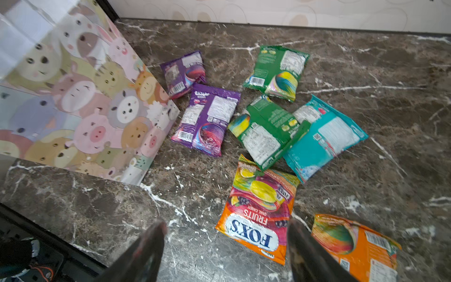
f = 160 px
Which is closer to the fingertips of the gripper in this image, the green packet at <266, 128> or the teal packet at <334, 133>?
green packet
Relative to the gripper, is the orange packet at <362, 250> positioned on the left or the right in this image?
right
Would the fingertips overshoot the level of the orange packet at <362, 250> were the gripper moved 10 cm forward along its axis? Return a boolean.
True
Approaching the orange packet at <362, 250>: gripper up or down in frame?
down
